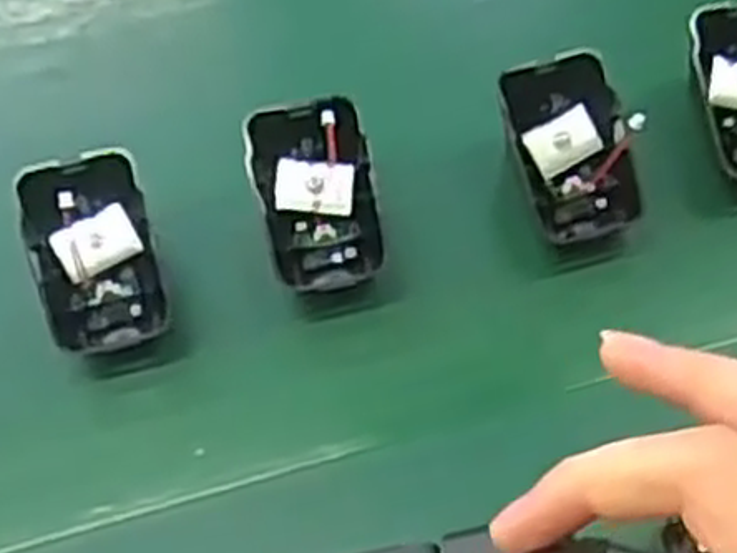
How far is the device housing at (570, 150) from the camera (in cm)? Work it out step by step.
Edges: (548, 60), (612, 239)
True span: about 7.3 cm
Span in pixels = sqrt((612 - 548)^2 + (239 - 60)^2) = 190 px
Focal length: about 1210 px
Depth = focal length * true span / span in pixels = 1210 * 7.3 / 190 = 46.5 cm
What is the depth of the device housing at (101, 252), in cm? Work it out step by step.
Edges: (70, 159), (117, 353)
True span: about 7.2 cm
Span in pixels = sqrt((117 - 70)^2 + (353 - 159)^2) = 200 px
Depth = focal length * true span / span in pixels = 1210 * 7.2 / 200 = 43.6 cm
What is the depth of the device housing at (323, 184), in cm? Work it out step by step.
Edges: (297, 103), (335, 293)
True span: about 7.2 cm
Span in pixels = sqrt((335 - 297)^2 + (293 - 103)^2) = 194 px
Depth = focal length * true span / span in pixels = 1210 * 7.2 / 194 = 44.9 cm
